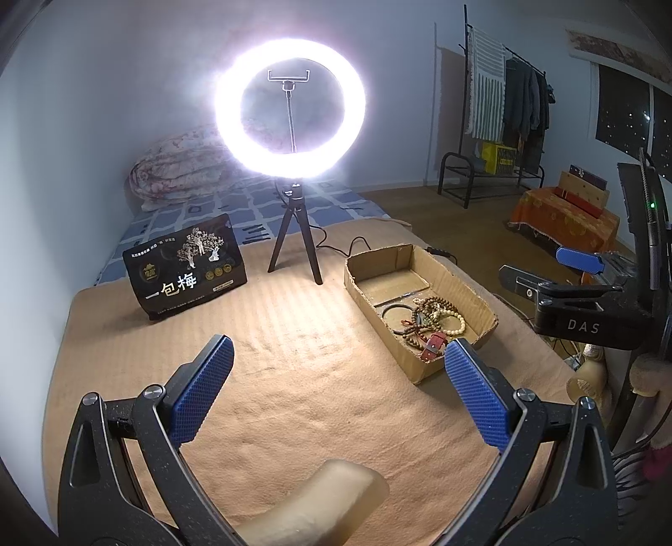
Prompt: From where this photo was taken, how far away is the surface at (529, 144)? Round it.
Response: Depth: 178 cm.

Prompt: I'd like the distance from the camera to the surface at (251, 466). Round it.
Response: That's 23 cm.

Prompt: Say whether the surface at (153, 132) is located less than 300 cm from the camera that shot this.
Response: Yes

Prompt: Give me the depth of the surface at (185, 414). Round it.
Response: About 6 cm.

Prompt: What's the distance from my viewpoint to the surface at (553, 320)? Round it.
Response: 11 cm.

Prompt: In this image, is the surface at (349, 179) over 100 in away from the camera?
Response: No

